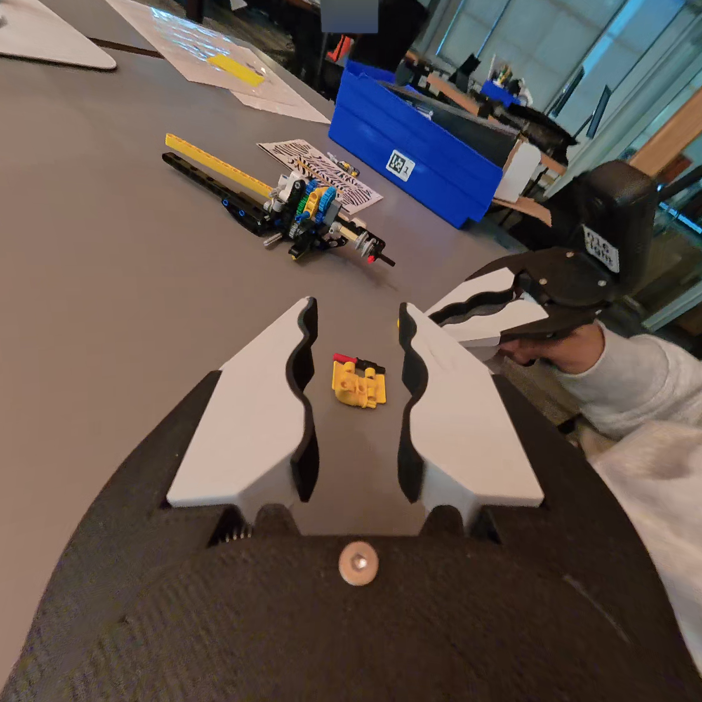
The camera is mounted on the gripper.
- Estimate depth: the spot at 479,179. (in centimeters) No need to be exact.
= 46
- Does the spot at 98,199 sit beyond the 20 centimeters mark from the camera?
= Yes
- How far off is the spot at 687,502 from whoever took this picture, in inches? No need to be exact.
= 8
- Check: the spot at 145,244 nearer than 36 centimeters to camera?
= Yes
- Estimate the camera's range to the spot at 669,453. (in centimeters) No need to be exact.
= 24
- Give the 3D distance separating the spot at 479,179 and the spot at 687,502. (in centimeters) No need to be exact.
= 43
